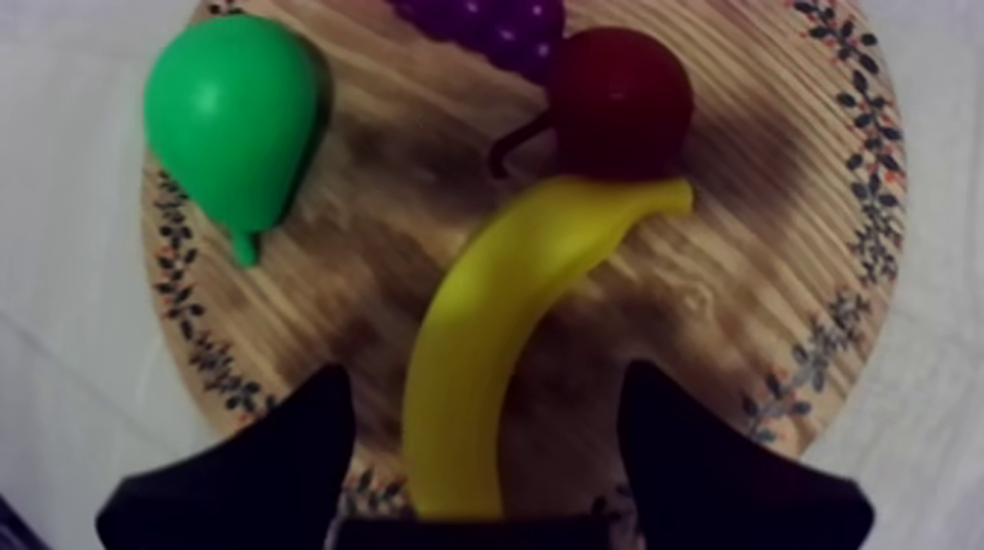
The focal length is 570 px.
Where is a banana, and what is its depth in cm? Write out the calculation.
Pixel: (555, 231)
Opposite edges: (411, 496), (605, 183)
Apparent size = sqrt((605 - 411)^2 + (496 - 183)^2) = 368 px
Real size: about 11.5 cm
Distance from the camera = focal length * real size / apparent size = 570 * 11.5 / 368 = 17.8 cm
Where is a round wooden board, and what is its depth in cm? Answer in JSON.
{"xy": [740, 291], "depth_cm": 18.1}
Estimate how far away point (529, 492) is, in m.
0.19
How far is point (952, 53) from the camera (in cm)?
17.1
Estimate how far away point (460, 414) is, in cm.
16.6
